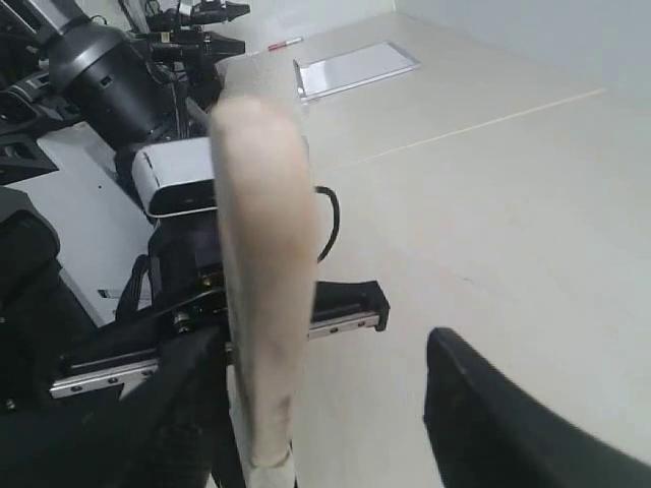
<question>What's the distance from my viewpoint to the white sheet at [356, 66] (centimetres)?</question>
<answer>137.0 cm.</answer>
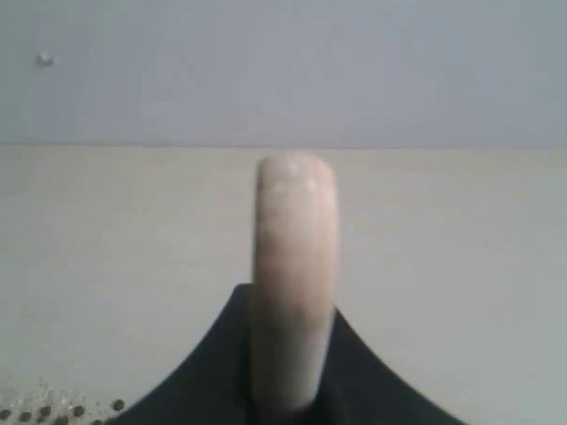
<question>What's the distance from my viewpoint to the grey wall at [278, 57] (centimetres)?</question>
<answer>51.0 cm.</answer>
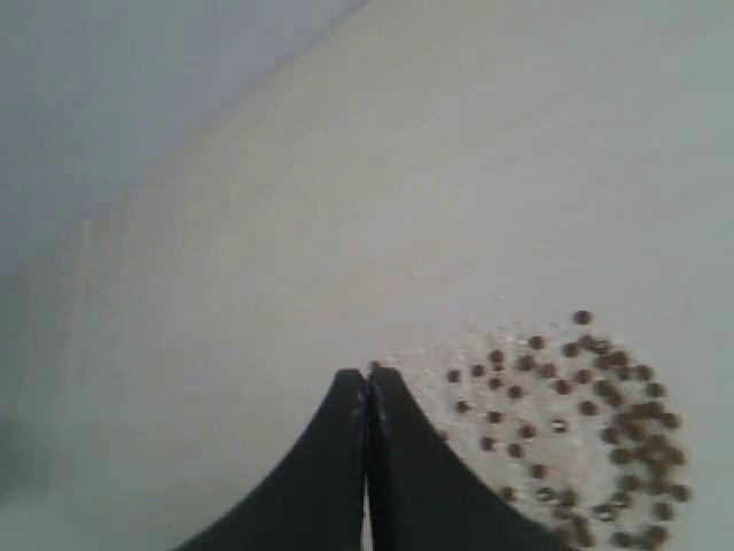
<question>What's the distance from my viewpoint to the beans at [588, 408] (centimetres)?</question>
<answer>30.1 cm.</answer>
